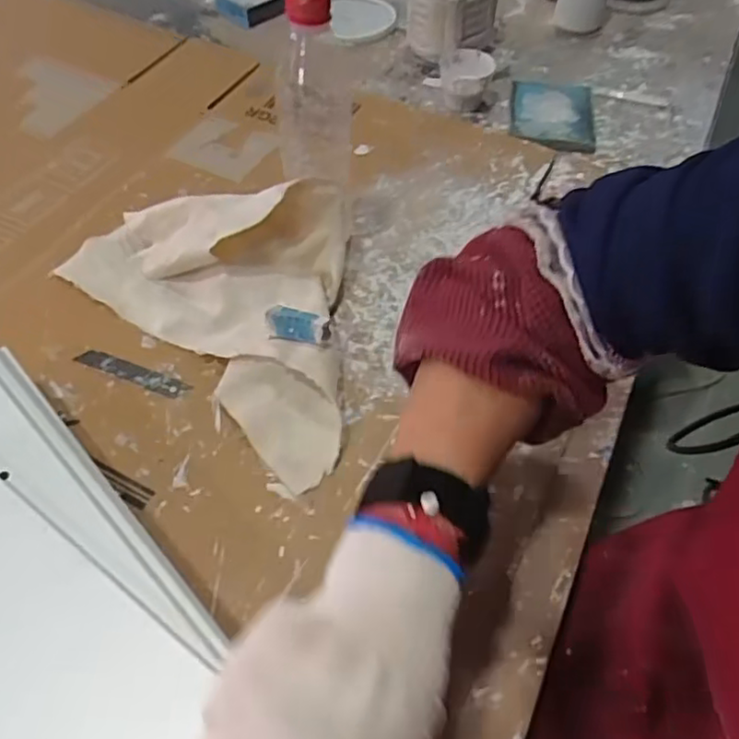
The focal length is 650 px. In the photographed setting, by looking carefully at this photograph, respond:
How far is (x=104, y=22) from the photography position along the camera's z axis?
77.6cm

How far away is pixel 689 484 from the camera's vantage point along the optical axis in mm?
1326

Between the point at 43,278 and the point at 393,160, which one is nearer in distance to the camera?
the point at 43,278

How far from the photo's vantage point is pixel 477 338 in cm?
30.3

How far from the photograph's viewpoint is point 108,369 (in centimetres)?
52.3

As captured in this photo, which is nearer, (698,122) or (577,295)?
(577,295)

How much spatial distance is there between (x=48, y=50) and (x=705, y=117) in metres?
0.77

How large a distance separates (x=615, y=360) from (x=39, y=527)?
309 millimetres

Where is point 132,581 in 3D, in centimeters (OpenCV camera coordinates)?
(-12.2, 10.9, 33.4)

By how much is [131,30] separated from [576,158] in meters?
0.55

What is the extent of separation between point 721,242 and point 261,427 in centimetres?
33.2

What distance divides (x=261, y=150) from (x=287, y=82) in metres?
0.20

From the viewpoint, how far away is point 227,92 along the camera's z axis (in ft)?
2.46

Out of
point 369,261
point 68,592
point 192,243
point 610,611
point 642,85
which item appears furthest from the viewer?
point 642,85

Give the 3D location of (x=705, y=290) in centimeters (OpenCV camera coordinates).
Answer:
(13.1, -3.1, 25.4)

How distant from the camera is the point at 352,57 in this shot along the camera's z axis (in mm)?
843

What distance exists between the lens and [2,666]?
0.31m

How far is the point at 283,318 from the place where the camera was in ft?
1.64

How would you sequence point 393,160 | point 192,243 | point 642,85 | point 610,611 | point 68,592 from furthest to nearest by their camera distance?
1. point 642,85
2. point 393,160
3. point 192,243
4. point 610,611
5. point 68,592

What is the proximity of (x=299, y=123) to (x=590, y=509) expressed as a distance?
1.227 ft

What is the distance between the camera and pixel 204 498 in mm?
458

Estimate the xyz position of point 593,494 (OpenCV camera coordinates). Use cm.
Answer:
(16.2, 9.0, 46.9)

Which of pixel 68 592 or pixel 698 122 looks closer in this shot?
pixel 68 592
